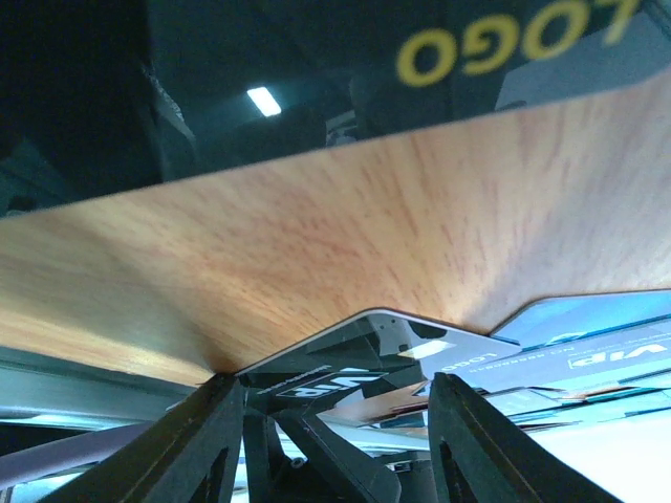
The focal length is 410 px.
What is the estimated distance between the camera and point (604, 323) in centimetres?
9.2

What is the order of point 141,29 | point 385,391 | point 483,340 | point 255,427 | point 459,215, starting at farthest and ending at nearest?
point 255,427, point 385,391, point 483,340, point 459,215, point 141,29

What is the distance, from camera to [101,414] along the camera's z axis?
0.114 m

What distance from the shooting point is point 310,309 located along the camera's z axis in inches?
2.58

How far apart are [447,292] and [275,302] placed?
27mm

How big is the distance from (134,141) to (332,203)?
0.061 ft

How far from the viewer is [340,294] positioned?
0.202 feet

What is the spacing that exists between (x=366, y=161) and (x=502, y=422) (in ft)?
0.180

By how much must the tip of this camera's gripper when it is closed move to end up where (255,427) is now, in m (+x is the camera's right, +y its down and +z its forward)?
(-0.031, 0.036, 0.064)

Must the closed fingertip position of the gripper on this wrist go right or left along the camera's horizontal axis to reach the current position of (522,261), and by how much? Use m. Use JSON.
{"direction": "right", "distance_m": 0.027}

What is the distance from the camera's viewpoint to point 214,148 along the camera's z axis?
3.3 cm

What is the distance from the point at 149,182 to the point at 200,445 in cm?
5.6

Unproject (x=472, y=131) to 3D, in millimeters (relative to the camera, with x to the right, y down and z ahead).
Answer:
(12, -10, 35)

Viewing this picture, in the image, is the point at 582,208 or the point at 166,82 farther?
the point at 582,208

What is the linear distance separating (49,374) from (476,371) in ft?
0.379

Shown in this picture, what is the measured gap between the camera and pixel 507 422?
0.068 m

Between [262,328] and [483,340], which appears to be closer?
[262,328]

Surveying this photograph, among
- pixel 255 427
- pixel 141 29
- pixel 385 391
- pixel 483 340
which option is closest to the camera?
pixel 141 29

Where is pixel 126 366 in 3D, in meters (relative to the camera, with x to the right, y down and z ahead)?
(-0.041, 0.023, 0.081)

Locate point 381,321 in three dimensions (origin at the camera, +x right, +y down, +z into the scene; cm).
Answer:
(0.9, 1.3, 7.3)

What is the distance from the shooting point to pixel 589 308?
0.081 m

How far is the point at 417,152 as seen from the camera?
0.119 feet

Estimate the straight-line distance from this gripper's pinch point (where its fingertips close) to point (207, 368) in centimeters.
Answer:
3.0

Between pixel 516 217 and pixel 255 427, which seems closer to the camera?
pixel 516 217

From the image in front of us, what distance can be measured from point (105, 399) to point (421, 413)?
134 mm

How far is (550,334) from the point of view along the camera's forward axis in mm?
95

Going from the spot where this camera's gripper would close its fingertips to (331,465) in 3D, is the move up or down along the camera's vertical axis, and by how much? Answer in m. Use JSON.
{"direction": "down", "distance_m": 0.049}
